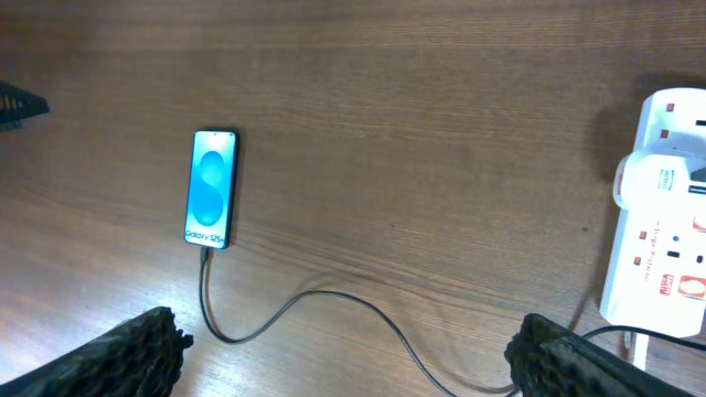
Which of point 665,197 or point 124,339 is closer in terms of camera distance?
point 124,339

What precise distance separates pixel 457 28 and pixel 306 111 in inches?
7.78

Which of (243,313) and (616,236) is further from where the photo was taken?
(243,313)

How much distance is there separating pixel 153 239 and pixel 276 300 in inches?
8.83

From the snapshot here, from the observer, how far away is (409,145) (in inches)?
15.75

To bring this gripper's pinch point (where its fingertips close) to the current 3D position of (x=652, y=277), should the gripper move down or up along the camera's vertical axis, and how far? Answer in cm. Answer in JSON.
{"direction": "down", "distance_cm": 3.2}

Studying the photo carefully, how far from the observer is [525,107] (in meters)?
0.36

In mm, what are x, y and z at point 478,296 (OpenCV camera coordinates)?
(132, 102, 369)

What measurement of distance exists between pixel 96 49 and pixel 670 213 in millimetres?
797

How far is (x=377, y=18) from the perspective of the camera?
41.9 cm

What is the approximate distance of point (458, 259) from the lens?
37.7 centimetres

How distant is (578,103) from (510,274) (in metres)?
0.18

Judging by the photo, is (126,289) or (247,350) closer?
(247,350)

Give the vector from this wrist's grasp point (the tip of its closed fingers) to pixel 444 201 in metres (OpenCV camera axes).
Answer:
(0.101, -0.031, 0.290)

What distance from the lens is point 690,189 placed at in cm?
26.4

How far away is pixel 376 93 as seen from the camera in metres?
0.42

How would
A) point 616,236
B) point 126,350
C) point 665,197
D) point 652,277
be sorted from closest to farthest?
point 126,350 < point 665,197 < point 652,277 < point 616,236

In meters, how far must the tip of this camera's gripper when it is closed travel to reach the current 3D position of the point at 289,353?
0.39

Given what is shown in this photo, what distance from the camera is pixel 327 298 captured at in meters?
0.43

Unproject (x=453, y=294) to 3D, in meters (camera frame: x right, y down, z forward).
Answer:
(0.110, 0.103, 0.377)

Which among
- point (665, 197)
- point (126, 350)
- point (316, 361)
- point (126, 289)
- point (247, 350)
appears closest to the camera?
point (126, 350)

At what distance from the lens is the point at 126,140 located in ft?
1.84

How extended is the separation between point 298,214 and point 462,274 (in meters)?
0.20

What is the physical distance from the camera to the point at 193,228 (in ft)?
1.63

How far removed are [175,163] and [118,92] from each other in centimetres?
17.6

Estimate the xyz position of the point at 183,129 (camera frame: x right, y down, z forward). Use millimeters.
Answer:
(-242, -99, 519)

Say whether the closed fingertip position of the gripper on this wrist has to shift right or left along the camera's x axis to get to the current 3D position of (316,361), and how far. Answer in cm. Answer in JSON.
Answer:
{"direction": "left", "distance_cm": 4.1}
